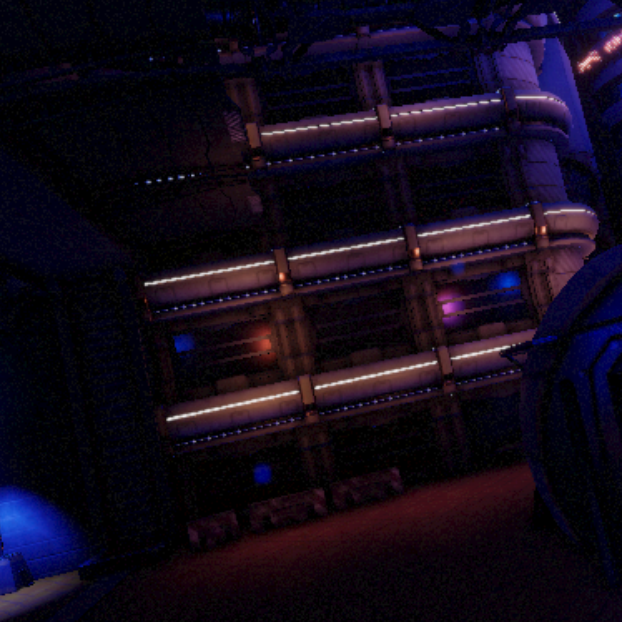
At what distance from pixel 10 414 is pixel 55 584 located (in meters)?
5.71

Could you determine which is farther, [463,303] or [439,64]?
[439,64]

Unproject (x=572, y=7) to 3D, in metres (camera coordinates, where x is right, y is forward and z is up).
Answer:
(19.62, 39.46, 22.38)

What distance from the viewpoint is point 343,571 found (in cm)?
1074

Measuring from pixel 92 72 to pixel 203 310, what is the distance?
31.1 feet

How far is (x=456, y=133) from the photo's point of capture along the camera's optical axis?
2081 centimetres

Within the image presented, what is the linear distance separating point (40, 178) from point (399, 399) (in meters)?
12.5

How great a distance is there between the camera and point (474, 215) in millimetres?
20014

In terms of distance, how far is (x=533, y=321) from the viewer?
20032mm

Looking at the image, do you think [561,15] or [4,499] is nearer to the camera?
[4,499]

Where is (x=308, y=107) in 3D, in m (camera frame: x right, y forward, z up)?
(0.06, 21.90, 7.92)

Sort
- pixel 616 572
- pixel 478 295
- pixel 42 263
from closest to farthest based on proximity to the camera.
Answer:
pixel 616 572, pixel 42 263, pixel 478 295

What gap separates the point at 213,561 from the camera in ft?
47.2

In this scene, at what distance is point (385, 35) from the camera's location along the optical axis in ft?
70.4

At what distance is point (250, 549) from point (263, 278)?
9.11 metres

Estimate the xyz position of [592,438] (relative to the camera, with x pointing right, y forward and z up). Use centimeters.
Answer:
(433, 755, -195)

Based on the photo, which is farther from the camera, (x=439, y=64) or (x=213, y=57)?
(x=439, y=64)

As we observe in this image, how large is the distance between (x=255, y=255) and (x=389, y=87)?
8.98 metres

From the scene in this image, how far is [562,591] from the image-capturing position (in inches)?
284

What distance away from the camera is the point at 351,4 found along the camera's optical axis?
11360 millimetres

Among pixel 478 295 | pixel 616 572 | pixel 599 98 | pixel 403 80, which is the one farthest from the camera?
pixel 599 98

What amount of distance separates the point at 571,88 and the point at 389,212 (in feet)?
62.2

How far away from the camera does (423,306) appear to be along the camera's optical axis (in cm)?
2004
